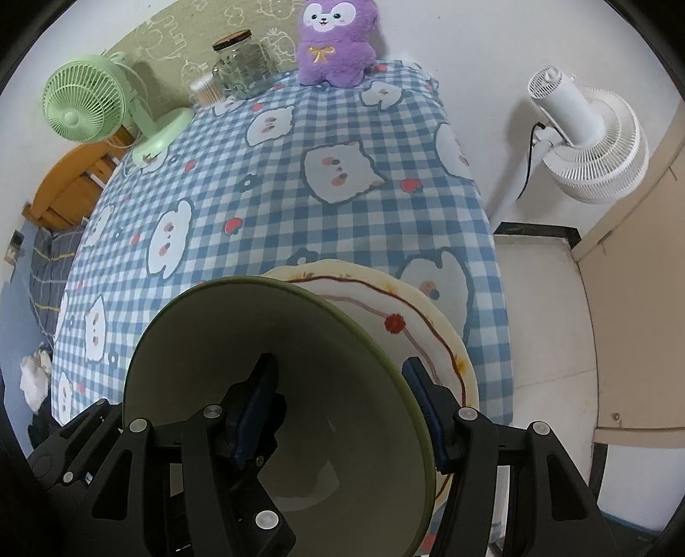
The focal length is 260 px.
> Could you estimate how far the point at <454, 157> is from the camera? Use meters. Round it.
0.25 m from the camera.
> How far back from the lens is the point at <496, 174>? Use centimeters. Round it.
About 65 cm from the camera.
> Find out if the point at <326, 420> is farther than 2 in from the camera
Yes
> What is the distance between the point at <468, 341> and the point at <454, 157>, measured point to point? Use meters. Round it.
About 0.20 m apart.
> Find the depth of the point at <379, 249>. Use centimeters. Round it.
Depth: 23 cm.
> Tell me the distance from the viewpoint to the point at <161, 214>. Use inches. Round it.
I'd estimate 12 in.
